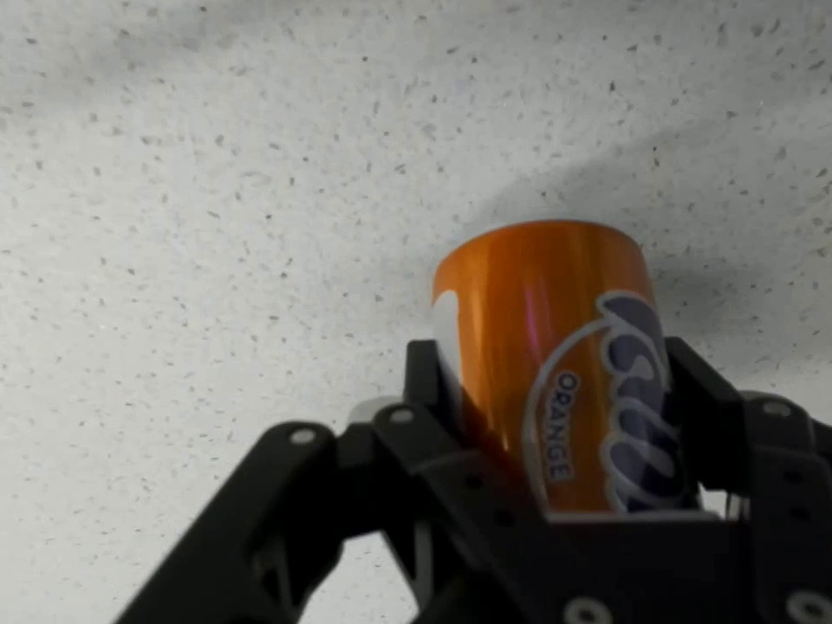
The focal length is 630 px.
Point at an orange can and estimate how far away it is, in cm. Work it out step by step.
Position in the image: (554, 355)
Opposite edges: (449, 382), (667, 357)
Apparent span = √((667 - 449)² + (382 - 357)²) = 219 px
Real span ≈ 4.9 cm
Distance from the camera = focal length · real span / apparent span = 630 · 4.9 / 219 = 14.1 cm
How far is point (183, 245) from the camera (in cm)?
20.9
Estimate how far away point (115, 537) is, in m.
0.318
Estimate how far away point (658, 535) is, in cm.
9.2
